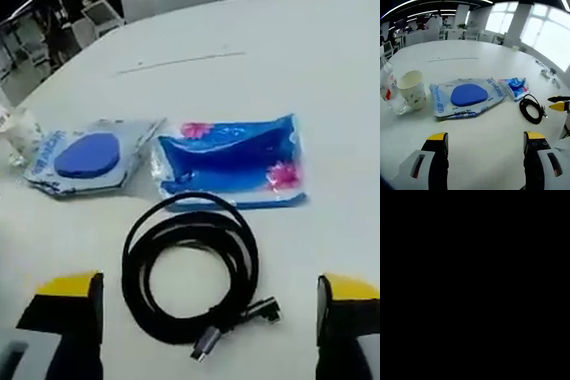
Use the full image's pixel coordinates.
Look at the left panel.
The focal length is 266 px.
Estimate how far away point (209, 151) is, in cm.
24.0
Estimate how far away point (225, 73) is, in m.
0.407
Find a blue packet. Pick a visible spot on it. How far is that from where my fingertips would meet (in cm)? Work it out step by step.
Where the fingertips would meet: pixel (228, 269), depth ≈ 12.8 cm
Blue packet: pixel (233, 161), depth ≈ 24.1 cm
Forward = object depth - fingertip depth = 24.1 - 12.8 = 11.3 cm
Right of the fingertips ≈ 1.3 cm
Down from the fingertips ≈ -5.5 cm
Straight-line distance = sqrt(forward^2 + right^2 + down^2) = sqrt(11.3^2 + 1.3^2 + (-5.5)^2) = 12.6 cm
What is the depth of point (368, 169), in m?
0.208
